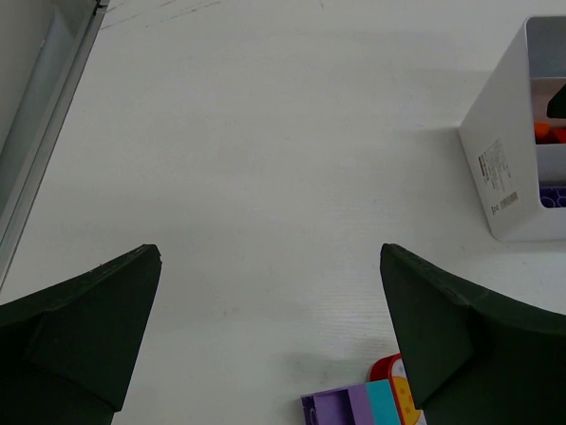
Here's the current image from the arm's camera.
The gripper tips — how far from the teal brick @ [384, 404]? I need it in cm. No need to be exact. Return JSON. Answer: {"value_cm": 17}
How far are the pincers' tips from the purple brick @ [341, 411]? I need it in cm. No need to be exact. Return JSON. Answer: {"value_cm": 16}
